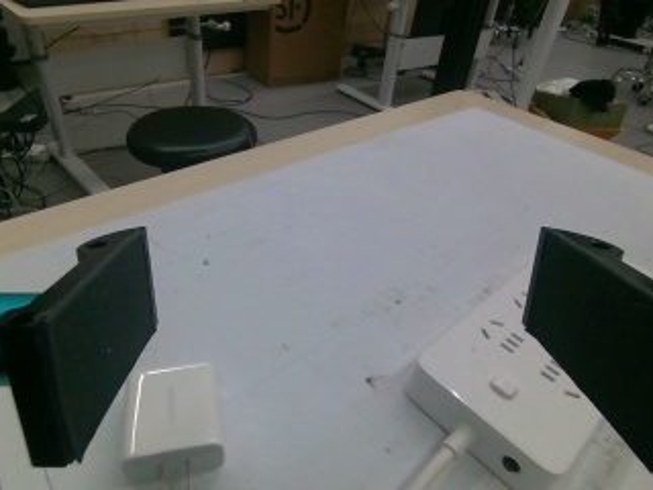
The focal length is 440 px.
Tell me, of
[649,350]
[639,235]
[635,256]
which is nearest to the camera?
[649,350]

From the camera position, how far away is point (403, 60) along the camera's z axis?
7.501 ft

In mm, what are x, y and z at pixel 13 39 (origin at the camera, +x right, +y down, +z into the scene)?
(-1591, -1042, 2137)

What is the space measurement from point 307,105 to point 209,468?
238.6 cm

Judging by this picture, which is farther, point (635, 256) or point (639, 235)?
point (639, 235)

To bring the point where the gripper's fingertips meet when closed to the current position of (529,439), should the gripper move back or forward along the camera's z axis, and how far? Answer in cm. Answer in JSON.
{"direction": "forward", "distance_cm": 11.0}

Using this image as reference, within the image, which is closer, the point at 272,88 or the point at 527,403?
the point at 527,403

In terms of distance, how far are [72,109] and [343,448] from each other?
2.33 meters

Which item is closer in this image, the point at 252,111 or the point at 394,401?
the point at 394,401

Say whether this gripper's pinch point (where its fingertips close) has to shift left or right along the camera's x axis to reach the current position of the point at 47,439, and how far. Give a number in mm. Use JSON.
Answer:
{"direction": "left", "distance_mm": 44}

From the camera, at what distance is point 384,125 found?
0.59 meters

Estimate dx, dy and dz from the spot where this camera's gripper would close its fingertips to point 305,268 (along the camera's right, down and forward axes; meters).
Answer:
(-0.020, 0.011, 0.237)

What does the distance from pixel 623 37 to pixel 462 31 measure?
3.03m

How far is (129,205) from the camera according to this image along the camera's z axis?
1.299ft

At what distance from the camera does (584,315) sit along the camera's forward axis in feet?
0.29

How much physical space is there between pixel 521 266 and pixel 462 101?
42.5 centimetres

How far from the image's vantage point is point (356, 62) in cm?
303.5

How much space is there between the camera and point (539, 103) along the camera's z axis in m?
2.25

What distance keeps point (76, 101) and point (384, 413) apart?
243.2 centimetres

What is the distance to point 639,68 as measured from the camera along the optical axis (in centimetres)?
333.5

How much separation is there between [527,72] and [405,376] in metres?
2.35

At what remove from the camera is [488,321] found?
0.937 ft

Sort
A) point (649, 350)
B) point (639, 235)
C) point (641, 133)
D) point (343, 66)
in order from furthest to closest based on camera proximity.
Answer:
1. point (343, 66)
2. point (641, 133)
3. point (639, 235)
4. point (649, 350)

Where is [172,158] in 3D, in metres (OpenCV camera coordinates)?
(-0.342, -0.192, 0.962)

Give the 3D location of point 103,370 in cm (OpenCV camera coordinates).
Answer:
(-3.9, 2.2, 7.5)

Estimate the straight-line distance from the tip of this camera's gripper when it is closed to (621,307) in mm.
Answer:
59

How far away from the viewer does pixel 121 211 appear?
387mm
